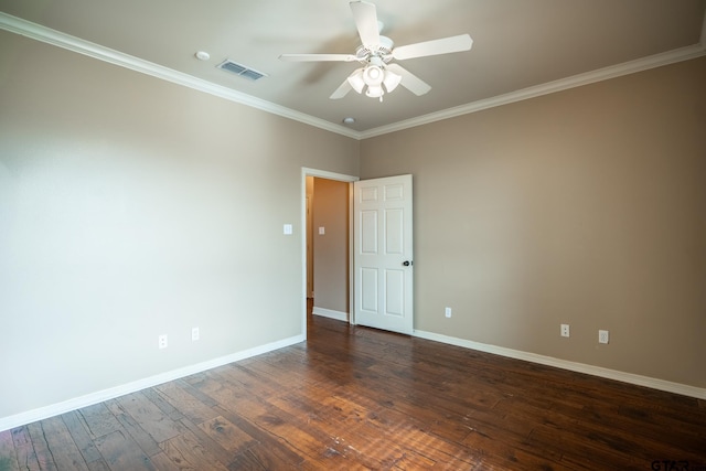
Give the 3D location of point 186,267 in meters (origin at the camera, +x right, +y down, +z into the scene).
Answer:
(-1.57, 0.30, 3.25)

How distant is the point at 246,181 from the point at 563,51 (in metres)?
3.15

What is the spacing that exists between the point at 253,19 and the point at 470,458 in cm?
314

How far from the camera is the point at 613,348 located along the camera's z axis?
312 cm

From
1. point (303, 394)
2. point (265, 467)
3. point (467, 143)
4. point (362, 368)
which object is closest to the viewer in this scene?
point (265, 467)

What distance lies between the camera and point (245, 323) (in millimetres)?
3711

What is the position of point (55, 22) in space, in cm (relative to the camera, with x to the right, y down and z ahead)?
(-207, -148, 239)

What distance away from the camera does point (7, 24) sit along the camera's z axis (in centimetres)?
236

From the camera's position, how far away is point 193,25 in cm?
245

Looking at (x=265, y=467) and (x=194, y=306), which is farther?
(x=194, y=306)

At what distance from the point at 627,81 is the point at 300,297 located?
395 cm

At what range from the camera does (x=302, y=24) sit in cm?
241

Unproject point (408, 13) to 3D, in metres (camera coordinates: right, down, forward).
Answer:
(0.37, -1.48, 2.29)

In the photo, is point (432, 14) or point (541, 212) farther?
point (541, 212)

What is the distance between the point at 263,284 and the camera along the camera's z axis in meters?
3.89

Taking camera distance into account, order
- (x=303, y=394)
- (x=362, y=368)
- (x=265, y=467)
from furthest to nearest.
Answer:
(x=362, y=368) → (x=303, y=394) → (x=265, y=467)

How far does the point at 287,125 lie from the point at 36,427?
11.4 feet

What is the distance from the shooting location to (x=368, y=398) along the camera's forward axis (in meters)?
2.77

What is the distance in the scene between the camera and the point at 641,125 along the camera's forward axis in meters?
3.00

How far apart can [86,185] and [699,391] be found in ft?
16.8

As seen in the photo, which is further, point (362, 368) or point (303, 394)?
point (362, 368)

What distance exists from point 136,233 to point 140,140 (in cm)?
80

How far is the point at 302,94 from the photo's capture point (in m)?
3.61
